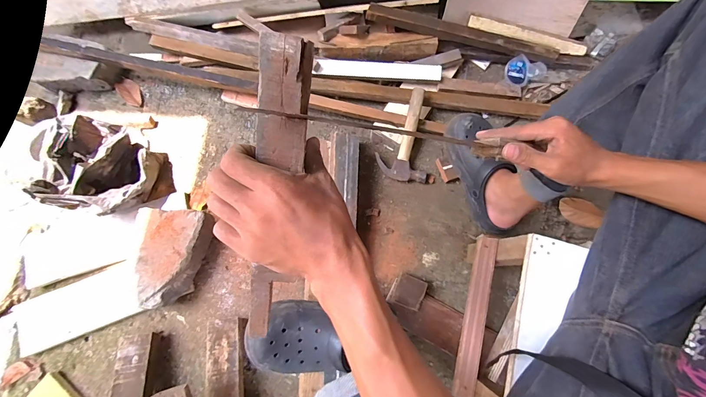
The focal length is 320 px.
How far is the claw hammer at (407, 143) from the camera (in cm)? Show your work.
Edge pixels: (414, 88), (418, 182)
Real size across the view: about 22.0 cm
Size in the image = sqrt((418 - 414)^2 + (182 - 88)^2) = 94 px
Depth = focal length * real size / size in the image = 320 * 22.0 / 94 = 74.9 cm
